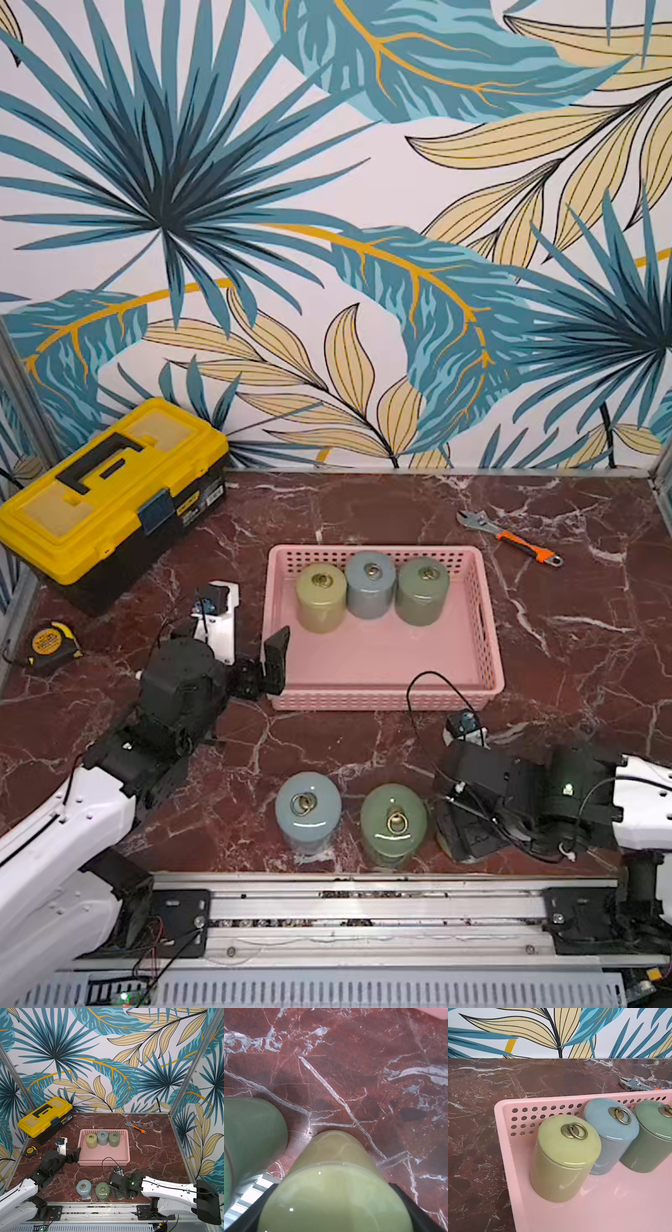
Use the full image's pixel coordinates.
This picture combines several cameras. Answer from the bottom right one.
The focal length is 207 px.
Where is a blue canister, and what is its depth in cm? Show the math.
Pixel: (611, 1134)
Opposite edges: (608, 1099), (616, 1162)
Size in pixels = √((616 - 608)² + (1162 - 1099)²) = 64 px
Actual size ≈ 8.9 cm
Distance = focal length × actual size / size in pixels = 207 × 8.9 / 64 = 28.8 cm
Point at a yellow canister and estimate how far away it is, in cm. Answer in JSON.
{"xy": [567, 1160], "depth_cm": 22.7}
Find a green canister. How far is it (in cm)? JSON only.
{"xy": [652, 1137], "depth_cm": 29.2}
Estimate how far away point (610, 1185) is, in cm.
31.9
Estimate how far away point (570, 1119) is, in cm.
26.3
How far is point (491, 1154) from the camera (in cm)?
32.4
